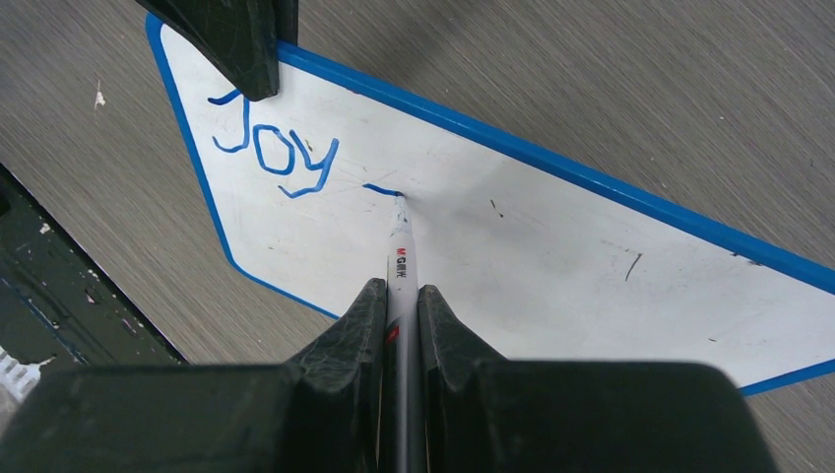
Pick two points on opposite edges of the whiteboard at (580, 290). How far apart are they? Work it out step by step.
Actual size: about 29.9 cm
Opposite edges: (181, 127), (799, 380)
Size in pixels = sqrt((799 - 181)^2 + (380 - 127)^2) = 668 px
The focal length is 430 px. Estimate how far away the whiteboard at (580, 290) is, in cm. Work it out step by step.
Depth = focal length * actual size / size in pixels = 430 * 29.9 / 668 = 19.2 cm
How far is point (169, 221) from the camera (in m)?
0.347
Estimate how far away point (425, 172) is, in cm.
16.9
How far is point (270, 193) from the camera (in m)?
0.225
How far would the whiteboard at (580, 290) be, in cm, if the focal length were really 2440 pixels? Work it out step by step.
Depth = focal length * actual size / size in pixels = 2440 * 29.9 / 668 = 109.2 cm
